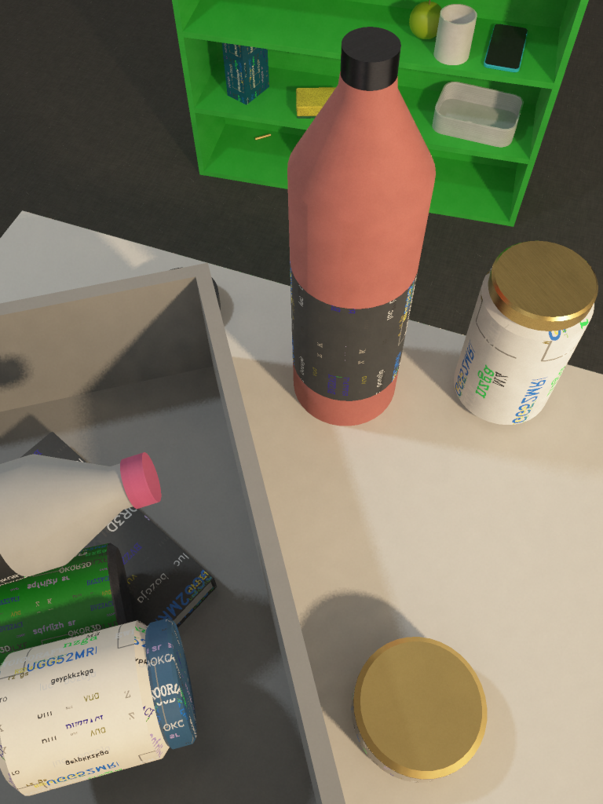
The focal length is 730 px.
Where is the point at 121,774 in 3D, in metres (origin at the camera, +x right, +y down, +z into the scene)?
(-0.116, 0.241, 0.472)

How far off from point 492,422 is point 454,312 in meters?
1.156

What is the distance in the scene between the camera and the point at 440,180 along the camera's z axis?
6.341 ft

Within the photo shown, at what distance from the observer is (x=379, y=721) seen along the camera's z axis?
0.458 m

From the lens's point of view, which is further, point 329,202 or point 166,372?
point 166,372

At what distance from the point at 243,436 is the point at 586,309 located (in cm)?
24.6

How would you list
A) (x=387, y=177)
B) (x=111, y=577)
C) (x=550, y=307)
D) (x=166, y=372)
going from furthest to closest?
1. (x=166, y=372)
2. (x=550, y=307)
3. (x=111, y=577)
4. (x=387, y=177)

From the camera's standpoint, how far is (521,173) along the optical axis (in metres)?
1.795

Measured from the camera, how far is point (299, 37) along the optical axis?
1607 millimetres

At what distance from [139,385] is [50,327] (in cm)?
10.5

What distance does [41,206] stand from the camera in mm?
1911

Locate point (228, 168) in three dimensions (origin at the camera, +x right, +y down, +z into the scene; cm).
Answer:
(-19.7, -62.7, 196.2)

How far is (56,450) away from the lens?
1.877 feet

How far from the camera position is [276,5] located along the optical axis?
1.671 meters

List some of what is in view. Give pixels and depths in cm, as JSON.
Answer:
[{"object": "jar", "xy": [524, 330], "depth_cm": 50.4}]

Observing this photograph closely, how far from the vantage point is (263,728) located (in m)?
0.486

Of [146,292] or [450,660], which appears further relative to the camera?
[146,292]

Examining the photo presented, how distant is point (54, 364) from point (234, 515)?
0.187 meters
